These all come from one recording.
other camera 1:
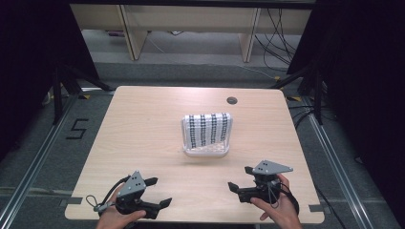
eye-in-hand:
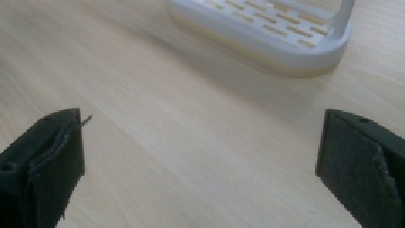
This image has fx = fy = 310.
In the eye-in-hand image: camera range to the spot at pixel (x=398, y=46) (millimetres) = 250
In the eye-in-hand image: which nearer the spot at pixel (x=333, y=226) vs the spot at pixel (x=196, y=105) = spot at pixel (x=333, y=226)
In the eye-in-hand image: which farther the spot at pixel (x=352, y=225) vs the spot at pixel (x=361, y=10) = spot at pixel (x=361, y=10)
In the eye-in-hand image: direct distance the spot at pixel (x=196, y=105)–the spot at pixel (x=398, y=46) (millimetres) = 162
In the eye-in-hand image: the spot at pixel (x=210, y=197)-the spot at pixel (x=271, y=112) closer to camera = spot at pixel (x=210, y=197)
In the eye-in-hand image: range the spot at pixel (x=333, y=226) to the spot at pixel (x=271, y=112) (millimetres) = 81
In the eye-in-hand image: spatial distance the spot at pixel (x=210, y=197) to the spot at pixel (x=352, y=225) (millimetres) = 78
